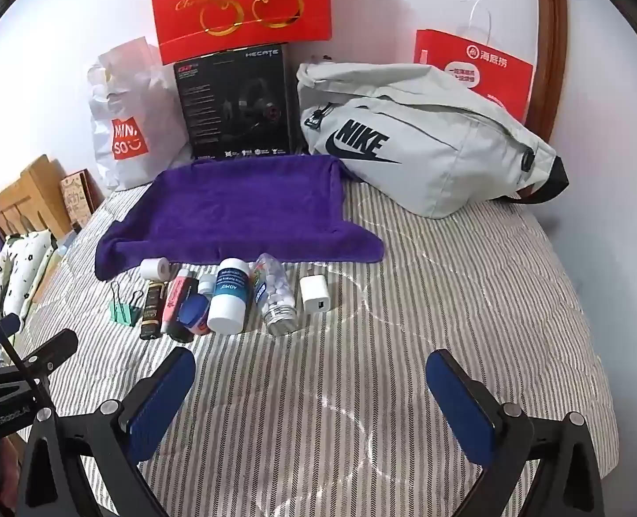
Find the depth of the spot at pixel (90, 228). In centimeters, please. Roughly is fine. About 40 cm.
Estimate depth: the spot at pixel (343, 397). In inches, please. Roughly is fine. The depth is 8 in.
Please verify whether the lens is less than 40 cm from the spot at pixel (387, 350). yes
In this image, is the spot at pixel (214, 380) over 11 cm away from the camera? yes
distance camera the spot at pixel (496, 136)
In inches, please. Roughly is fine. That's 10 in.
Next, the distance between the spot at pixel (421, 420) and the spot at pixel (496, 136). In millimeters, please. Roughly 323 mm.
